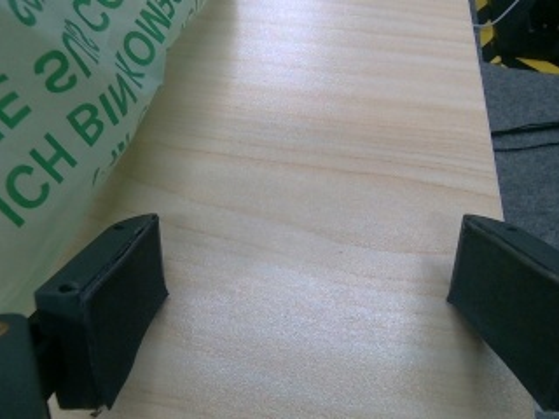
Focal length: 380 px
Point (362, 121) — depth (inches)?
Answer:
approximately 5.3 in
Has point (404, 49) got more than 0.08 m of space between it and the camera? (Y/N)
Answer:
Y
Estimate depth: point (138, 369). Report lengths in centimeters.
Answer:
approximately 9.3 cm
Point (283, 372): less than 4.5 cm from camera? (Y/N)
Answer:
N
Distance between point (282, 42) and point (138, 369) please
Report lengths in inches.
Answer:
approximately 5.0 in
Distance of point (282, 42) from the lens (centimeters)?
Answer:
approximately 15.4 cm
